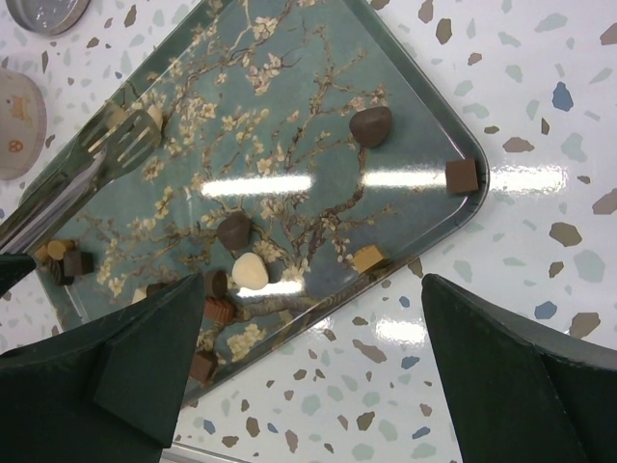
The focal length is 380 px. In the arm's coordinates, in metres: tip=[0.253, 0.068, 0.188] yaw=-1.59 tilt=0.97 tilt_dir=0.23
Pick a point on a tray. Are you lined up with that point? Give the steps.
Tray: pixel (260, 84)
Spot straight below the gripper: (385, 269)
Error right in the image ~ -0.112 m
Error up in the image ~ 0.168 m
Image right, in the arm's axes = (cos(yaw), sin(yaw)) = (cos(-1.59), sin(-1.59)) = (-0.019, -1.000)
Image up, in the arm's axes = (-sin(yaw), cos(yaw)) = (1.000, -0.019)
Move = error right * image right + error up * image up = -0.112 * (-0.019, -1.000) + 0.168 * (1.000, -0.019) = (0.170, 0.109) m
New position = tip + move = (0.253, 0.068) + (0.170, 0.109) = (0.423, 0.177) m
Distance to move = sqrt(0.170**2 + 0.109**2) = 0.202 m
Lined up (within 0.02 m)? 0.202 >= 0.02, so no
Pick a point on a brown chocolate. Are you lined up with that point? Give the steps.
Brown chocolate: pixel (369, 124)
Spot straight below the gripper: (385, 269)
Error right in the image ~ -0.007 m
Error up in the image ~ 0.110 m
Image right, in the arm's axes = (cos(yaw), sin(yaw)) = (cos(-1.59), sin(-1.59)) = (-0.019, -1.000)
Image up, in the arm's axes = (-sin(yaw), cos(yaw)) = (1.000, -0.019)
Move = error right * image right + error up * image up = -0.007 * (-0.019, -1.000) + 0.110 * (1.000, -0.019) = (0.110, 0.005) m
New position = tip + move = (0.253, 0.068) + (0.110, 0.005) = (0.363, 0.073) m
Distance to move = sqrt(0.110**2 + 0.005**2) = 0.110 m
Lined up (within 0.02 m)? 0.110 >= 0.02, so no
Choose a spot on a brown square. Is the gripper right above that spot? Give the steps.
Brown square: pixel (461, 176)
Spot straight below the gripper: (385, 269)
Error right in the image ~ 0.058 m
Error up in the image ~ 0.068 m
Image right, in the arm's axes = (cos(yaw), sin(yaw)) = (cos(-1.59), sin(-1.59)) = (-0.019, -1.000)
Image up, in the arm's axes = (-sin(yaw), cos(yaw)) = (1.000, -0.019)
Move = error right * image right + error up * image up = 0.058 * (-0.019, -1.000) + 0.068 * (1.000, -0.019) = (0.067, -0.059) m
New position = tip + move = (0.253, 0.068) + (0.067, -0.059) = (0.320, 0.009) m
Distance to move = sqrt(0.067**2 + (-0.059)**2) = 0.089 m
Lined up (within 0.02 m)? 0.089 >= 0.02, so no
